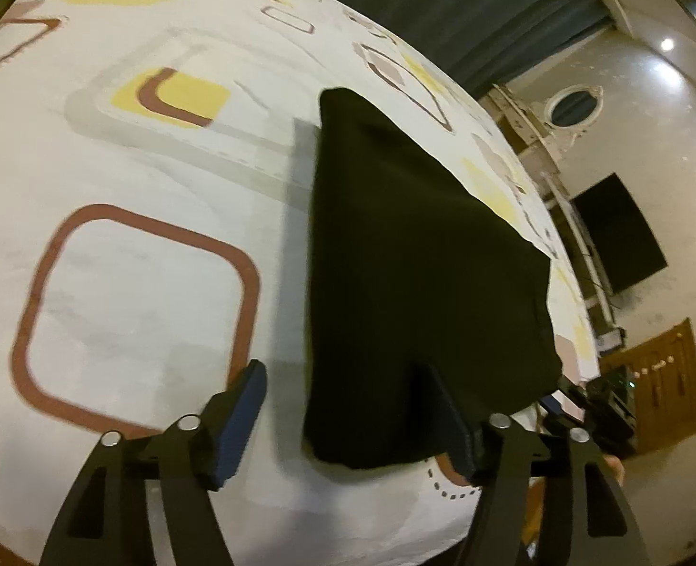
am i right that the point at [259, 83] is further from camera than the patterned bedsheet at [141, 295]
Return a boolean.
True
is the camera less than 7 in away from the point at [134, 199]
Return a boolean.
True
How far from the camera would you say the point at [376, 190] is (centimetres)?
14.3 cm
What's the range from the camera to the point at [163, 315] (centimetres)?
10.0 cm
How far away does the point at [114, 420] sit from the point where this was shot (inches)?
2.8 in
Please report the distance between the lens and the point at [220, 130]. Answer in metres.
0.159 m
